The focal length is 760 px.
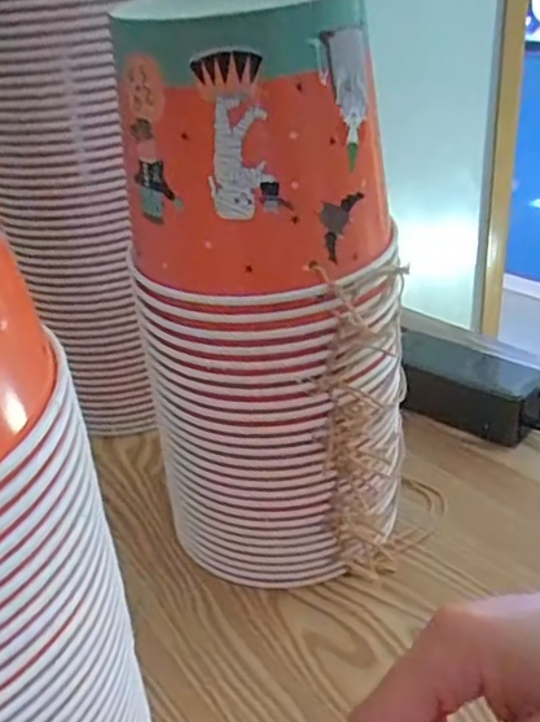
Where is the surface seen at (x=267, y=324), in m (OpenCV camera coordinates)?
(-0.001, -0.019, 0.402)

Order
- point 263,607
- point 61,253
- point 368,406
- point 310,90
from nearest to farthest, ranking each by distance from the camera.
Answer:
point 310,90 → point 368,406 → point 263,607 → point 61,253

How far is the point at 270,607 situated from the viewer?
1.598ft

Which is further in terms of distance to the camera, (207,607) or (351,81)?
(207,607)

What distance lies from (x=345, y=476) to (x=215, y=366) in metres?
0.106

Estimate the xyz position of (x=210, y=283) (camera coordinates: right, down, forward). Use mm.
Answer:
(-31, -40, 396)

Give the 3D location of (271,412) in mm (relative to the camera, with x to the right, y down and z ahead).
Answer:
(1, 30, 435)

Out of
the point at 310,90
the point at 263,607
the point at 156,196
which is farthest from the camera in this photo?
the point at 263,607

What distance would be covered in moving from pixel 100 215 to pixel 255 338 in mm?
223

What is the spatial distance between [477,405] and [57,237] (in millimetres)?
357

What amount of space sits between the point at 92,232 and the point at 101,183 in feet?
0.124

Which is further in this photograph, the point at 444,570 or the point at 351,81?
the point at 444,570

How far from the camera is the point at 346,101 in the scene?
0.373m

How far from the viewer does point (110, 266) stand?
0.582 meters

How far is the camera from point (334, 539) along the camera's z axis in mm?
484

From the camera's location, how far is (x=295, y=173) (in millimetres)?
367

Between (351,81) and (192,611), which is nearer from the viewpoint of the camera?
(351,81)

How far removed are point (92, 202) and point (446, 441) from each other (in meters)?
0.335

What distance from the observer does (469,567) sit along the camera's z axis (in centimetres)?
50.8

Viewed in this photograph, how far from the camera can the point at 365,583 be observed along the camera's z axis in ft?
1.627

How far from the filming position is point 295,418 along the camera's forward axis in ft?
1.422

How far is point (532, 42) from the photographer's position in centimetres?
216.8

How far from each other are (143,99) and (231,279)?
9.7 centimetres
